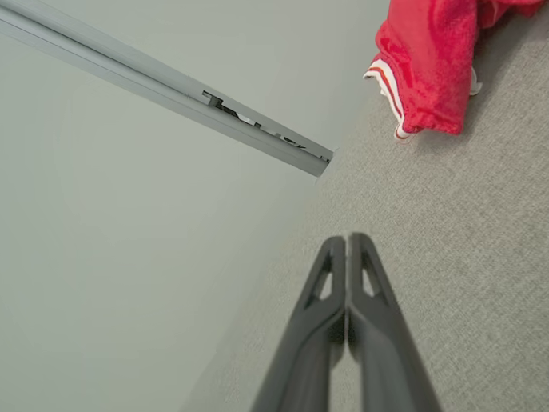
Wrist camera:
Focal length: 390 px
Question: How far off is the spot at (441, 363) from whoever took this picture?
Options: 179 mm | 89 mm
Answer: 179 mm

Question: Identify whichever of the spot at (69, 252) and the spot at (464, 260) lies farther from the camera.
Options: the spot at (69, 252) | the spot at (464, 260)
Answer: the spot at (69, 252)

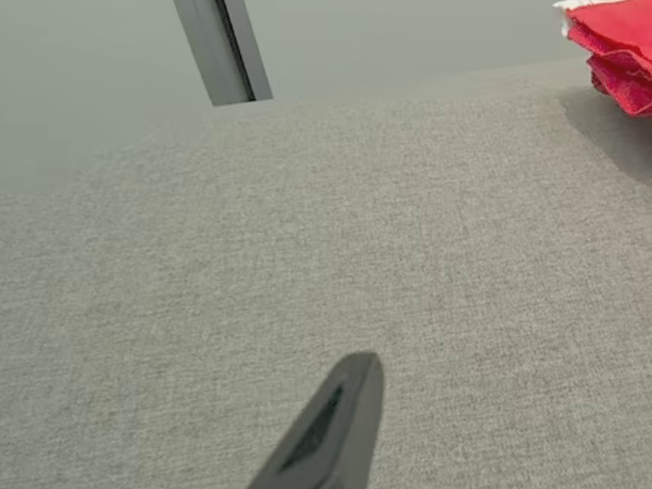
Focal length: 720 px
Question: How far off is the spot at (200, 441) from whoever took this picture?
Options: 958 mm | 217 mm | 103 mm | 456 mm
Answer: 217 mm

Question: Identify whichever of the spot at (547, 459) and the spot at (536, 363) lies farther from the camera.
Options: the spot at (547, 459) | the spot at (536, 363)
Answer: the spot at (536, 363)

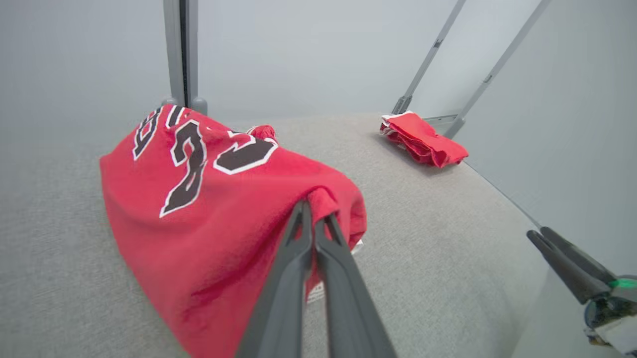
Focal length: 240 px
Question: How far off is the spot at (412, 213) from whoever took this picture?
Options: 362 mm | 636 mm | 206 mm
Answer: 362 mm

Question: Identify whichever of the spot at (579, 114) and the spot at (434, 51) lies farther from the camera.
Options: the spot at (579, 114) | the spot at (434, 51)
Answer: the spot at (434, 51)

